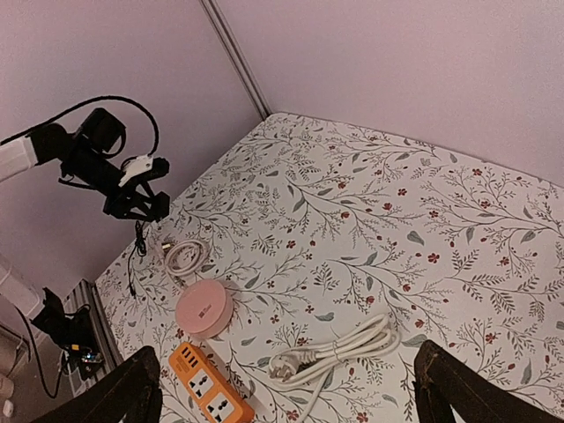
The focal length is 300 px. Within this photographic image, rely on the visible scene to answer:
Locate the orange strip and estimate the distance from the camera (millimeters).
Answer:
(211, 397), 342 millimeters

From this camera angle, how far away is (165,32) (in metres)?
0.626

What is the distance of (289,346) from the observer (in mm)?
388

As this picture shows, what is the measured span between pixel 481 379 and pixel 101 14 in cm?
81.9

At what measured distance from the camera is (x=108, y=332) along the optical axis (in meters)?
0.530

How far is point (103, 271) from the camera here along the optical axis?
0.736 metres

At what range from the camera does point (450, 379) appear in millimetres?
68

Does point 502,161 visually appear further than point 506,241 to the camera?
Yes

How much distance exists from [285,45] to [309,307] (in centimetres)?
56.1

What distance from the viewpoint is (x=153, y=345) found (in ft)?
1.542

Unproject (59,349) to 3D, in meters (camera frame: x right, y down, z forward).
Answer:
(-0.554, 0.346, 0.546)

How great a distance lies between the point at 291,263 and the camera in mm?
485

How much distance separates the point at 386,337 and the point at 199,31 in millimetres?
800

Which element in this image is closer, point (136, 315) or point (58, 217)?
point (136, 315)

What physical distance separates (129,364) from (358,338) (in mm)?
314

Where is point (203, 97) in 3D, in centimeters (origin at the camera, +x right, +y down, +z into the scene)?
(-21.9, -30.8, 76.6)

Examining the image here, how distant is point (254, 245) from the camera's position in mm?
543

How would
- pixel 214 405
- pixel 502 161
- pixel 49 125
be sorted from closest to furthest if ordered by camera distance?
pixel 214 405 → pixel 49 125 → pixel 502 161
